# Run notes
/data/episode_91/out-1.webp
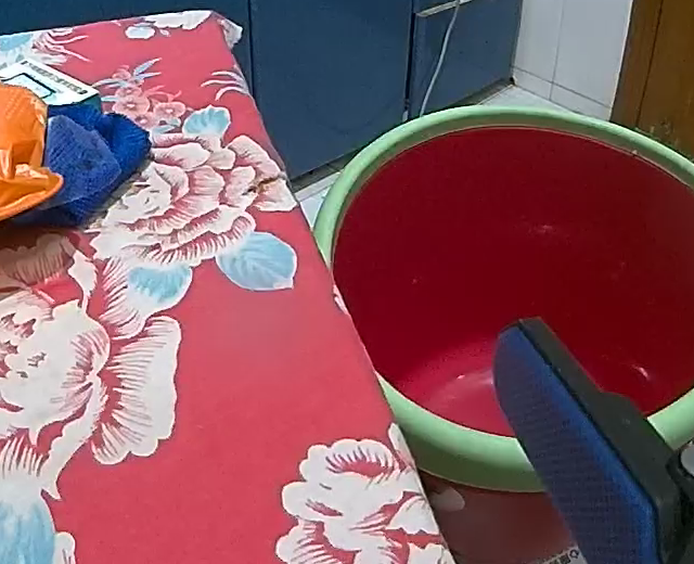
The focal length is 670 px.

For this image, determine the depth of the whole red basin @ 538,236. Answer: It's 474 millimetres away.
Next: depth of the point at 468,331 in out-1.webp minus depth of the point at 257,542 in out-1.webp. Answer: My estimate is 356 millimetres.
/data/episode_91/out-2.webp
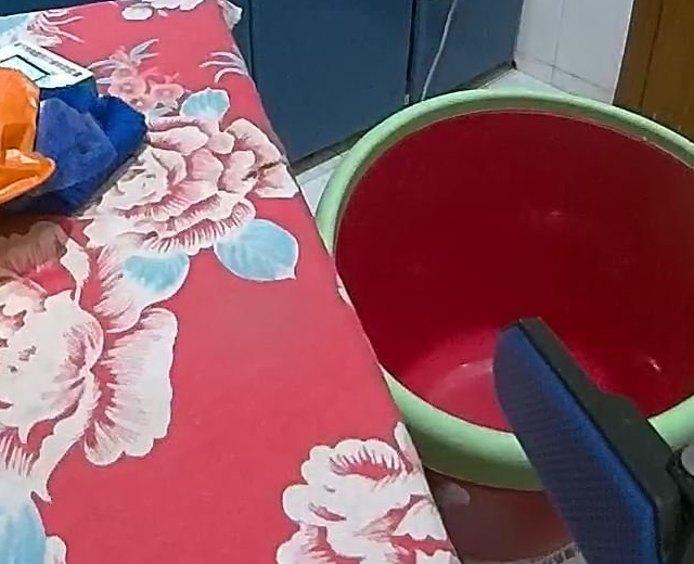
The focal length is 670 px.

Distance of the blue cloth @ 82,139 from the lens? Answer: 287 millimetres.
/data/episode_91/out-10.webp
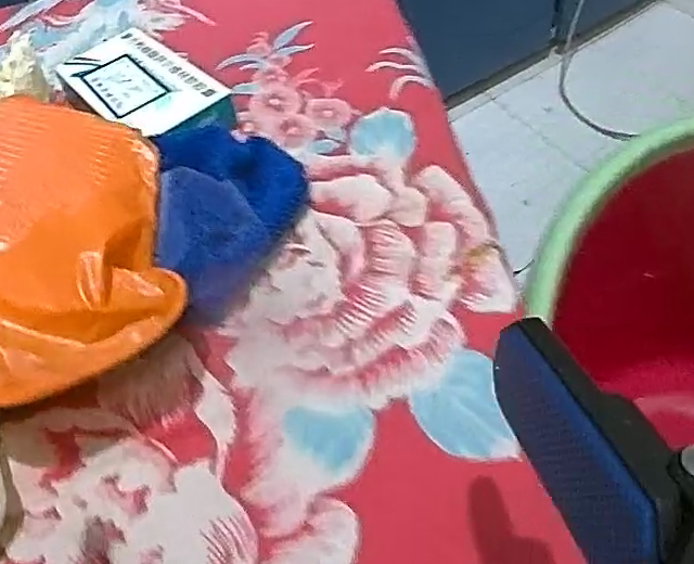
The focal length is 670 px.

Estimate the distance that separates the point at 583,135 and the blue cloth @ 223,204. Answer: I'd say 987 millimetres.
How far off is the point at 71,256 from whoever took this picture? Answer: Its depth is about 177 millimetres.
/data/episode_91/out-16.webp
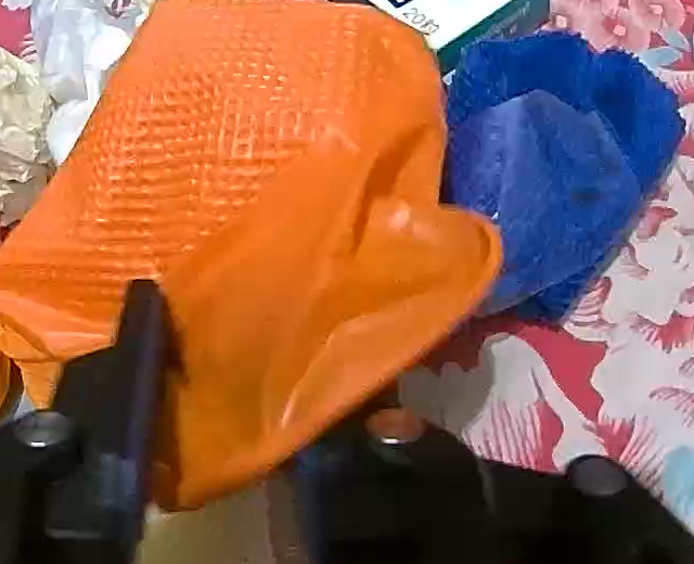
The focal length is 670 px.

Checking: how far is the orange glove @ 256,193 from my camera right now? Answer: About 104 millimetres from the camera.
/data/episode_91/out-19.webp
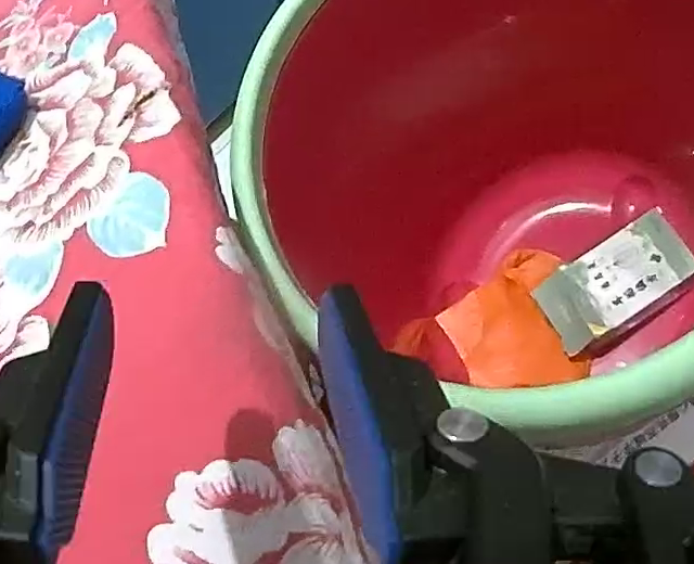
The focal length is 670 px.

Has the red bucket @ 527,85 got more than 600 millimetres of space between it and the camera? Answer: no
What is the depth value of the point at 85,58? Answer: Somewhere near 285 millimetres.
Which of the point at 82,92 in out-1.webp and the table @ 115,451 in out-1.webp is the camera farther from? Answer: The farther one is the point at 82,92 in out-1.webp.
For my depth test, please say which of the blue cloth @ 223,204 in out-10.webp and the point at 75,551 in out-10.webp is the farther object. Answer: I think the blue cloth @ 223,204 in out-10.webp.
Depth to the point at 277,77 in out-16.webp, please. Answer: 108 millimetres or so.
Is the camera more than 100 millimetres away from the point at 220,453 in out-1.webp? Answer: yes
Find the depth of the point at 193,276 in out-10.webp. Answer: I'd say 209 millimetres.
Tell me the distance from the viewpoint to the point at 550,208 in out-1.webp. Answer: About 454 millimetres from the camera.
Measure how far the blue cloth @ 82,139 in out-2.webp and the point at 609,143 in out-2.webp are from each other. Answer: 312 millimetres
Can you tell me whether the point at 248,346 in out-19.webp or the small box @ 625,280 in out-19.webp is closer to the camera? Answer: Pretty sure it's the point at 248,346 in out-19.webp.
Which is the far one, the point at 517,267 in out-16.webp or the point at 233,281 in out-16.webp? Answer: The point at 517,267 in out-16.webp sits farther back.
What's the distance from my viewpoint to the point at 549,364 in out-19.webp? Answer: 416 millimetres or so.
